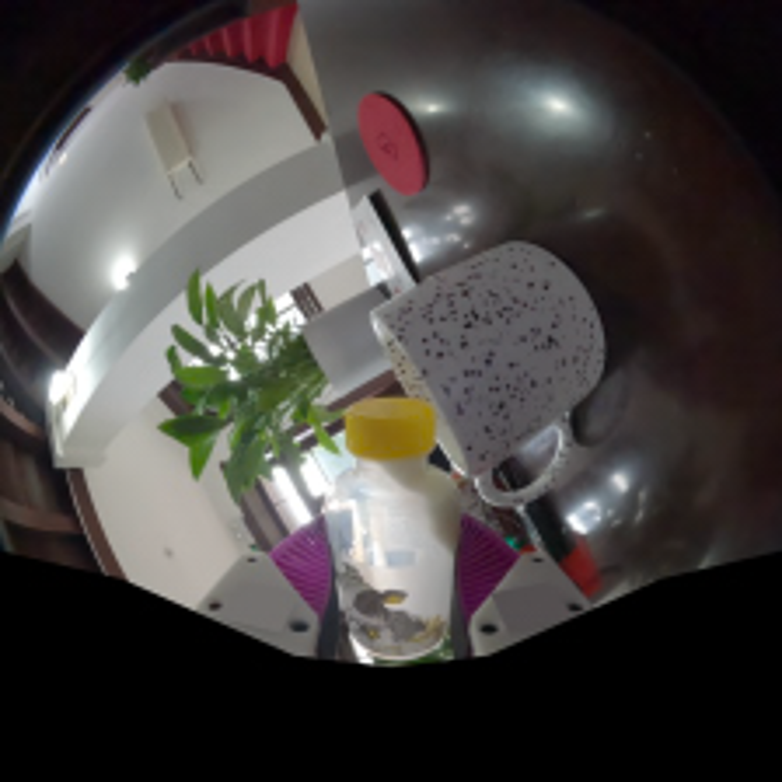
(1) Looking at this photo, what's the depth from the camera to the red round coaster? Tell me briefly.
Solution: Looks like 0.154 m.
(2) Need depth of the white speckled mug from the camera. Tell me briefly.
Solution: It's roughly 0.109 m from the lens.
